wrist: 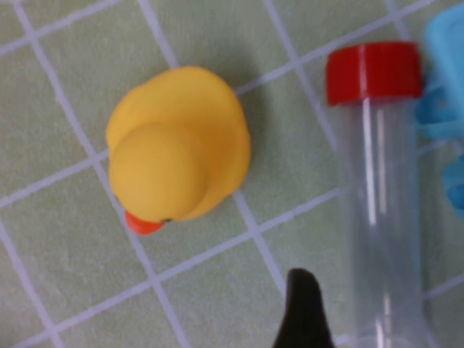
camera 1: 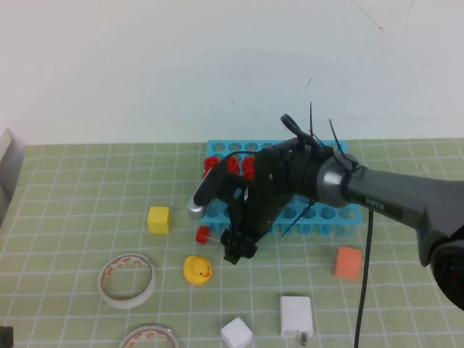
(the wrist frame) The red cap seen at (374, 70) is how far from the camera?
about 5.5 in
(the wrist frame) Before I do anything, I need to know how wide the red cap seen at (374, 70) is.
about 0.7 in
